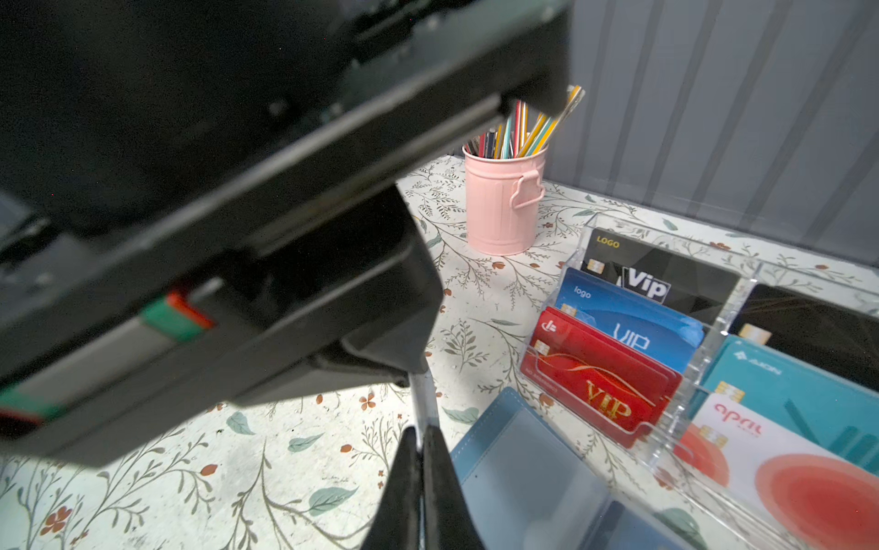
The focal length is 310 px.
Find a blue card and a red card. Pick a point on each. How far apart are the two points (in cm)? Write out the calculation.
Blue card: at (657, 331), depth ≈ 20.2 cm
Red card: at (609, 382), depth ≈ 21.2 cm
Offset across the image ≈ 4.4 cm
Depth offset = 21.2 − 20.2 = 1.0 cm
Distance = √(offset across the image² + depth offset²) = √(4.4² + 1.0²) = 4.5 cm
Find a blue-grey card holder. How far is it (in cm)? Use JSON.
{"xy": [535, 495], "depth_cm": 17.2}
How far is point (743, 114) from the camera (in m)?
0.361
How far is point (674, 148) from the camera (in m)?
0.424
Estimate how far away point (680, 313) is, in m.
0.195
